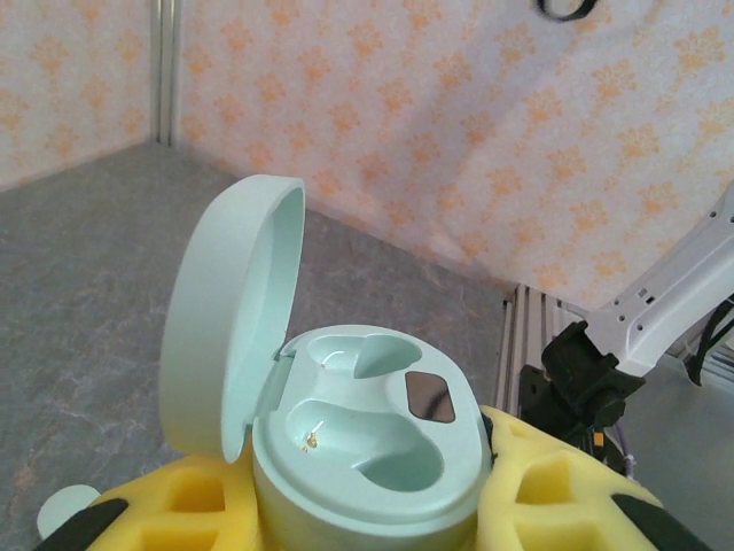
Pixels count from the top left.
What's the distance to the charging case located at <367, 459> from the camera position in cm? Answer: 7.5 cm
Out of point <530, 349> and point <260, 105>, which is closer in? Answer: point <530, 349>
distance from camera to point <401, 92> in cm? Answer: 70.3 cm
